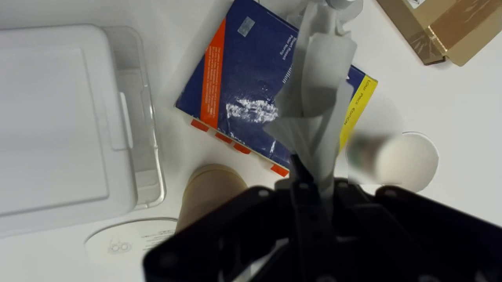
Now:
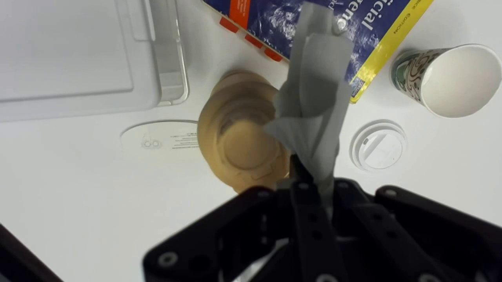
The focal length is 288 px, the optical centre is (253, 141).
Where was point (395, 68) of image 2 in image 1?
[351, 152]
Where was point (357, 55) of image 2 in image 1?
hidden
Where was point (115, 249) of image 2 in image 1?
out of view
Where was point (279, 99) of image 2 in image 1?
moved
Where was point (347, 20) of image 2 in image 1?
hidden
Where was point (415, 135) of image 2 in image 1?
hidden
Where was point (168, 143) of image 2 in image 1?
[139, 244]
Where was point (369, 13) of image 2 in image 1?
hidden
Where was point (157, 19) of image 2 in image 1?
[135, 129]
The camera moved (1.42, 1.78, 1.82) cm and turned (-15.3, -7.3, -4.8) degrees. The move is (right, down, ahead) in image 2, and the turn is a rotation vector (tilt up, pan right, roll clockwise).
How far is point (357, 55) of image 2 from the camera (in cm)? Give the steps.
In image 1: hidden, so can't triangulate
Estimated depth ≈ 37.3 cm
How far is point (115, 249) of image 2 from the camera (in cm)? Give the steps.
In image 1: out of view, so can't triangulate
Estimated depth ≈ 53.7 cm
